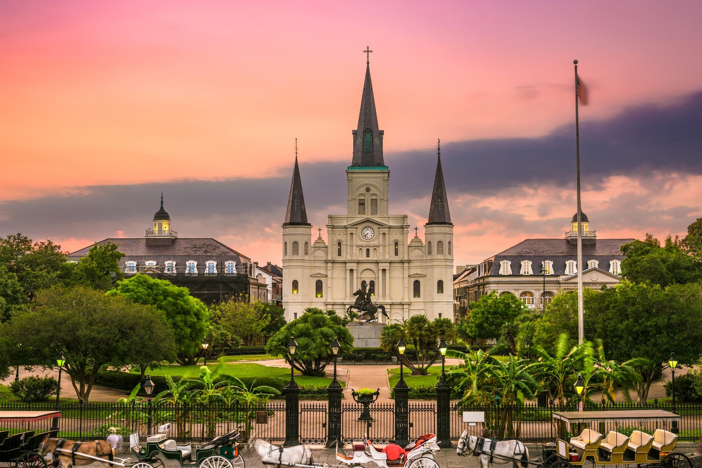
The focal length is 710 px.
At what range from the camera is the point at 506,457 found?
17.2 metres

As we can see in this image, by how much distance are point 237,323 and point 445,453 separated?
5173 cm

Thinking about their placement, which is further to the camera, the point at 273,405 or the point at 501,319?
the point at 501,319

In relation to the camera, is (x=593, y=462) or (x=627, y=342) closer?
(x=593, y=462)

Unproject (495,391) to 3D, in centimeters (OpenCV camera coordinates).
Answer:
(485, 528, 2355)

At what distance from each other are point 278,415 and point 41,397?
10.8m

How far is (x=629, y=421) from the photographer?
1902 cm

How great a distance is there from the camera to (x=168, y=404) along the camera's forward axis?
82.2ft

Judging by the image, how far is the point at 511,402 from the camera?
23274 millimetres

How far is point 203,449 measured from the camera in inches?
681

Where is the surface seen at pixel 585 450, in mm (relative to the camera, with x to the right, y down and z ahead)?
(5575, 5152, 16653)

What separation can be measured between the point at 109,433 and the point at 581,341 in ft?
55.9

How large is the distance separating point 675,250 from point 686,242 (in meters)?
12.1

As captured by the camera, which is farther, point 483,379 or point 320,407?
point 320,407

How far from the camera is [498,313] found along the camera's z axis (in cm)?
7012

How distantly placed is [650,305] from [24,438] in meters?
26.5

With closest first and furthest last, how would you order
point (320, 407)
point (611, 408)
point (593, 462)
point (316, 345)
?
1. point (593, 462)
2. point (611, 408)
3. point (320, 407)
4. point (316, 345)

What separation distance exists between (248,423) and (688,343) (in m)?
20.6

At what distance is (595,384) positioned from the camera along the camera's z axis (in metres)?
23.6

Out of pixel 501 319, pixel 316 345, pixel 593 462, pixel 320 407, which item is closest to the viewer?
pixel 593 462

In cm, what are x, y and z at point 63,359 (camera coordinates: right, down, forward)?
(-1148, 502, 2853)

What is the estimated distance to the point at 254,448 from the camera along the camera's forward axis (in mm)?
17891

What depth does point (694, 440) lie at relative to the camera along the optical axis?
21.7 meters
